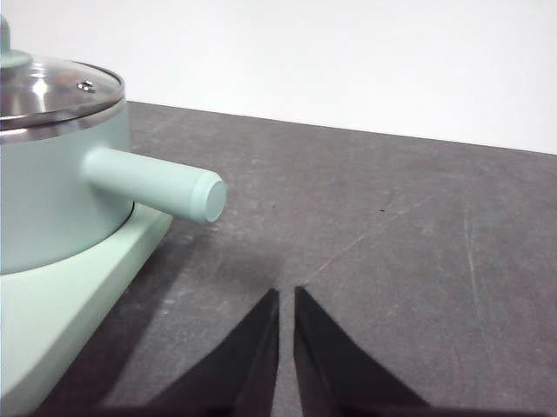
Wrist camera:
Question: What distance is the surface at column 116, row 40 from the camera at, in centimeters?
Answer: 70.5 cm

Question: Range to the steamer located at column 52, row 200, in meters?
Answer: 0.228 m

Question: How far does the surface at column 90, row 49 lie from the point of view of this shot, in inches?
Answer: 28.2 in

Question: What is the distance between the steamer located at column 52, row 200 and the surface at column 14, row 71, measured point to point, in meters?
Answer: 0.083 m

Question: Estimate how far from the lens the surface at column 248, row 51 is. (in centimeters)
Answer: 68.4 cm

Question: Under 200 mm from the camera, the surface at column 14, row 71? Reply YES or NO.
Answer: NO

